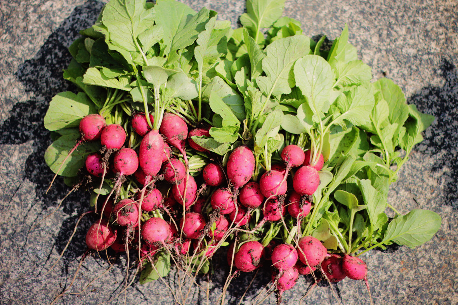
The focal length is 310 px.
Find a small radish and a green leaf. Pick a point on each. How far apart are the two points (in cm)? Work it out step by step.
Small radish: pixel (240, 166), depth ≈ 28.7 cm
Green leaf: pixel (281, 64), depth ≈ 30.3 cm
Offset across the image ≈ 10.7 cm
Depth offset = 30.3 - 28.7 = 1.6 cm
Straight-line distance = sqrt(offset across the image^2 + depth offset^2) = sqrt(10.7^2 + 1.6^2) = 10.8 cm
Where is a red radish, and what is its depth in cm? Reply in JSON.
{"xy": [86, 135], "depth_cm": 29.9}
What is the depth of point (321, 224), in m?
0.321
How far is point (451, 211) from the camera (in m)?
0.364
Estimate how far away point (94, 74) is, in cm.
29.3
